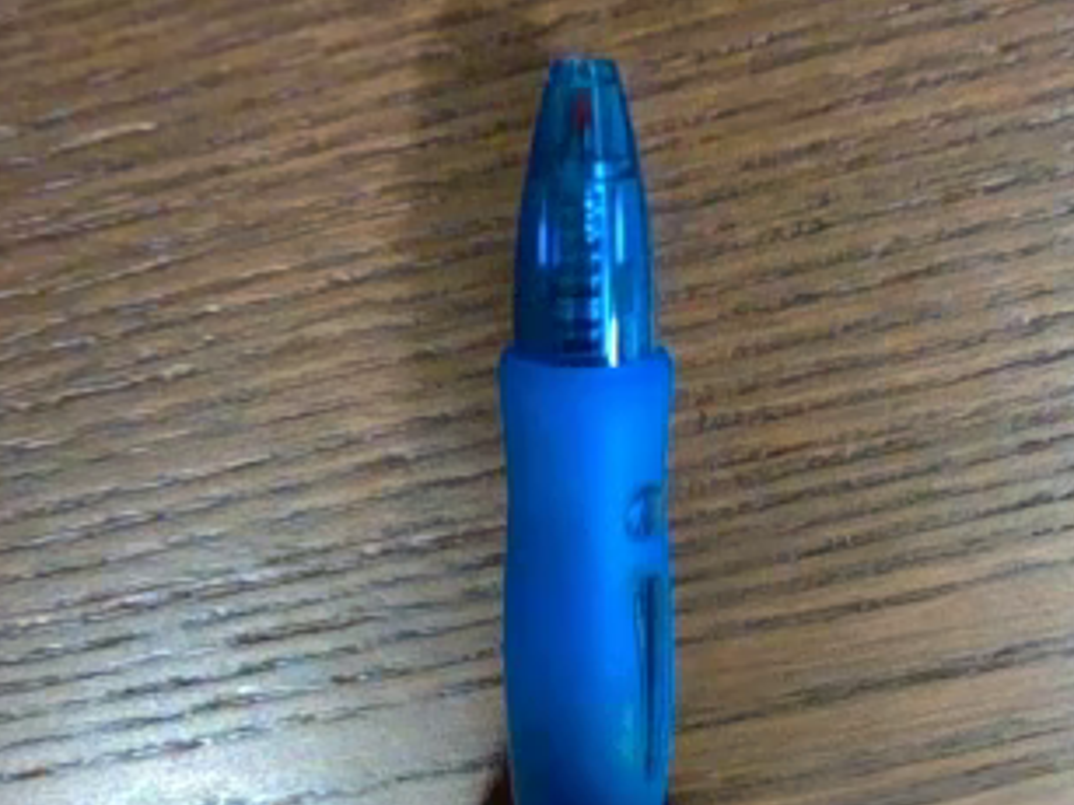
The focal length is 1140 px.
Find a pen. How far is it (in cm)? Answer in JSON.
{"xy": [585, 372], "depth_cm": 6.9}
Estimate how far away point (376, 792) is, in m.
0.094
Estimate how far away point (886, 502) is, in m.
0.082
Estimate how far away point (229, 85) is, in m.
0.072
